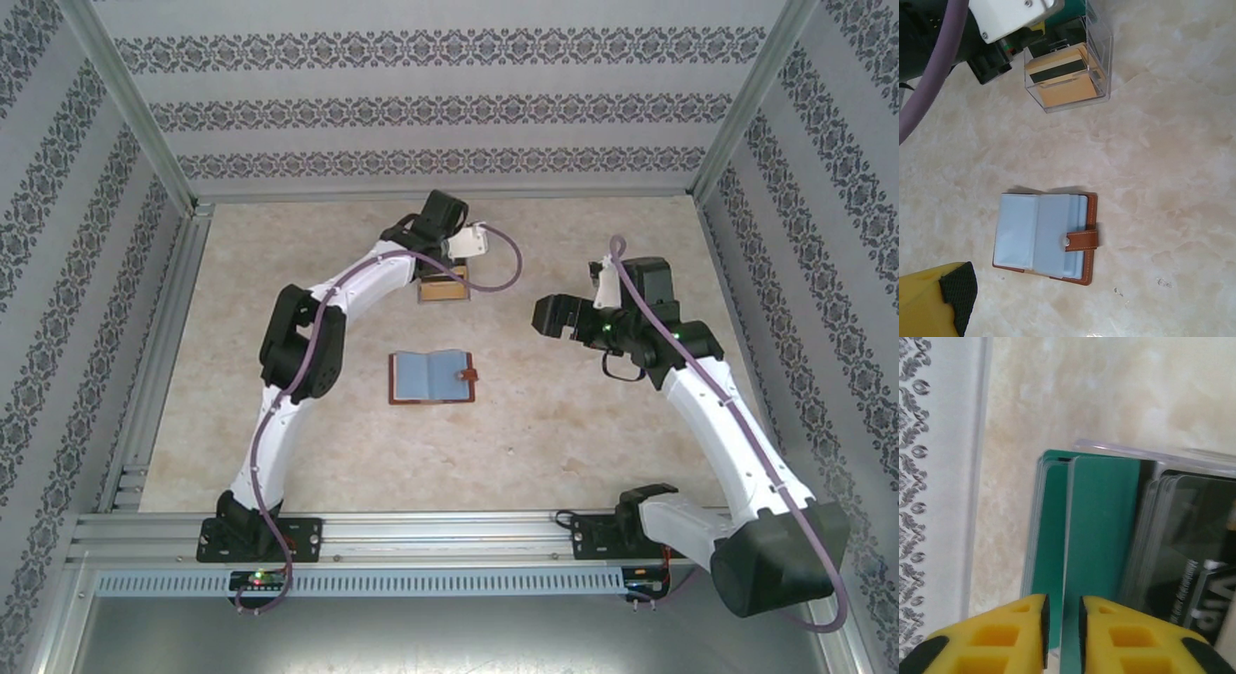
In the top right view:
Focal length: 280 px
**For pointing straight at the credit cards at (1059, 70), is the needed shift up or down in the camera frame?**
Up.

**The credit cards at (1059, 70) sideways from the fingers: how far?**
Left: 58 millimetres.

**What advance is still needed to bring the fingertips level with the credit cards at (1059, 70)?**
284 millimetres.

